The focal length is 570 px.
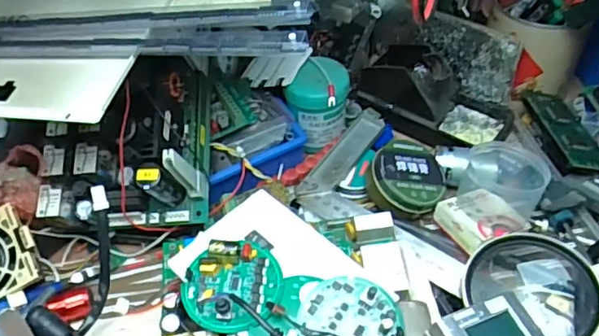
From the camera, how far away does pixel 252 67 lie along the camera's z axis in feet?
1.844

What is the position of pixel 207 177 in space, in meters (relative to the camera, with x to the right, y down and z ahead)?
(-0.075, 0.008, 0.460)

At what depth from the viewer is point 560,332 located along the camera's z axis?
1.391ft

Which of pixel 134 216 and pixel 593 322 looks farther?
pixel 134 216

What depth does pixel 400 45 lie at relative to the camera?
60.8cm

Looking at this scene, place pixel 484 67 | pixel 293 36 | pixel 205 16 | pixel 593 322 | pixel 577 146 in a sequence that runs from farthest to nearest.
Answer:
pixel 484 67
pixel 577 146
pixel 593 322
pixel 205 16
pixel 293 36

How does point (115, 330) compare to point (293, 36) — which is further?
point (115, 330)

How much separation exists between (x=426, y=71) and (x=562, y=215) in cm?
17.8

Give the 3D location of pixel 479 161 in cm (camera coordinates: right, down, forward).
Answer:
(16.1, -0.6, 50.8)

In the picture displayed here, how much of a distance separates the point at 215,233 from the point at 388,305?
142mm

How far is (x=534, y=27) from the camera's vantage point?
0.530 m

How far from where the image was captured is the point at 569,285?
17.30 inches

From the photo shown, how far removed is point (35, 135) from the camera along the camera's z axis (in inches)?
17.62

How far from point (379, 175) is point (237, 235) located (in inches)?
5.27

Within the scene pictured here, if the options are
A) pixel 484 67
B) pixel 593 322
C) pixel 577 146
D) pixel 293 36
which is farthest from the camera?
pixel 484 67

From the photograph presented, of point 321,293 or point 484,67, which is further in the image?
point 484,67

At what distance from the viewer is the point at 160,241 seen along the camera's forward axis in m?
0.476

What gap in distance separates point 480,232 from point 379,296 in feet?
0.394

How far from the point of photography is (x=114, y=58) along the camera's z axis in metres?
0.374

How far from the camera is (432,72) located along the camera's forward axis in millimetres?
558

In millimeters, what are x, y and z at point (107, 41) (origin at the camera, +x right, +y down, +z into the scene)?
(-129, -85, 375)

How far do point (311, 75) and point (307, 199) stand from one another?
0.120 m

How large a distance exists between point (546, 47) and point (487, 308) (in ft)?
0.932
